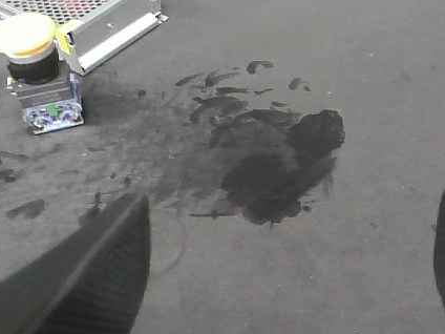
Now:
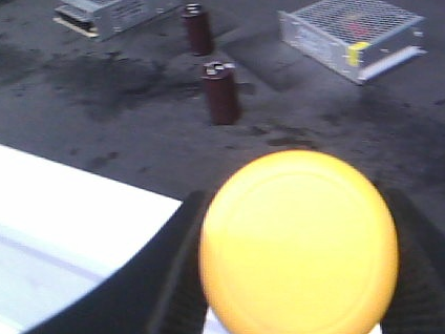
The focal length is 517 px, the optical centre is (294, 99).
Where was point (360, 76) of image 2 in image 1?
[82, 63]
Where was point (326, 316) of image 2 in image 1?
out of view
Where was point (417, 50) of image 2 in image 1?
[157, 18]
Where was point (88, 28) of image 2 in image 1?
out of view
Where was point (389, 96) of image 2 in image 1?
[121, 83]
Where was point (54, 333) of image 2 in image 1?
on the gripper
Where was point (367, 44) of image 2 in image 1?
[79, 23]
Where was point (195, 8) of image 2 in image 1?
out of view
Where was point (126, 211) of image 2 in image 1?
out of view
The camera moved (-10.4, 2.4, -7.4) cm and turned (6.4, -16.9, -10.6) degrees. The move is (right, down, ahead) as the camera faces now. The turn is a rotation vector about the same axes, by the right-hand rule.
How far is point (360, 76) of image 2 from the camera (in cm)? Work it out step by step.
In image 1: (82, 63)
Lens distortion: small
Corrected for the turn = (82, 63) rotated by (-6.4, 16.9, 10.6) degrees = (249, 99)
Parallax in x = 249 - 360 = -111 px
Pixels from centre = 249 - 294 = -45 px
Depth = (focal length · move right - pixels from centre · move ahead) / parallax = (517 · (-10.4) - (-45) · (-7.4)) / (-111) = (-5376.8 - 333) / (-111) = -5709.8 / (-111) = 51.4 cm
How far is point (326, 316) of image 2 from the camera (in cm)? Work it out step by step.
In image 1: out of view, so can't triangulate
Depth by eye ≈ 9.2 cm
